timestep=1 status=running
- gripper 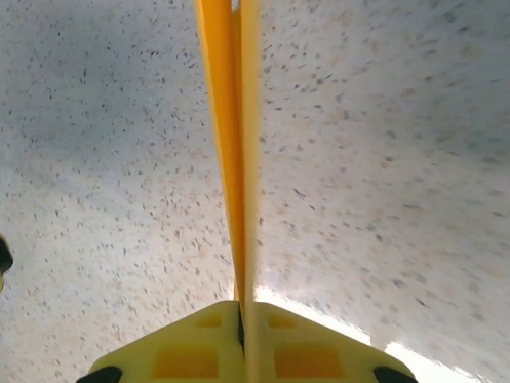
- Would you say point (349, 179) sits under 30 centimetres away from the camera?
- yes
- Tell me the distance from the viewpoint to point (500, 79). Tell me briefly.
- Somewhere near 15.6 centimetres.
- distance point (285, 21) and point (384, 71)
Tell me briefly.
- approx 5.5 centimetres
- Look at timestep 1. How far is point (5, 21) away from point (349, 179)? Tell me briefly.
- About 30.4 centimetres.
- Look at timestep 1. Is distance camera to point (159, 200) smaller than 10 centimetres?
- no
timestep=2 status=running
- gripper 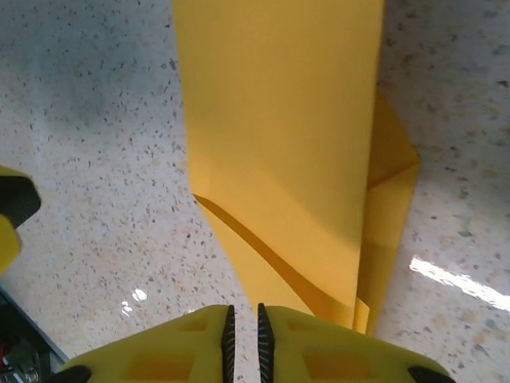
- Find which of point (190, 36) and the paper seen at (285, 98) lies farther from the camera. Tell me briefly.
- Point (190, 36), I'd say.
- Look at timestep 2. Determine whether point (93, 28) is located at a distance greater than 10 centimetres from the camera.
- yes
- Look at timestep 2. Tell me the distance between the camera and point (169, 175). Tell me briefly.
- Looks like 19.2 centimetres.
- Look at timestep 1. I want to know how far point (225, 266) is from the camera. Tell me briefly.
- 22.5 centimetres.
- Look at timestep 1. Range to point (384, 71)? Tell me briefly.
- 17.6 centimetres from the camera.
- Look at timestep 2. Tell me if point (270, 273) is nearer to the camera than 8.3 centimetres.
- no
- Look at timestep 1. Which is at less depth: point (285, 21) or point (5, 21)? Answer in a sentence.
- That's point (285, 21).
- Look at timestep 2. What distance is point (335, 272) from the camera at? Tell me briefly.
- Roughly 12.2 centimetres.
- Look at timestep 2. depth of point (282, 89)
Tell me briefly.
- Roughly 11.4 centimetres from the viewpoint.
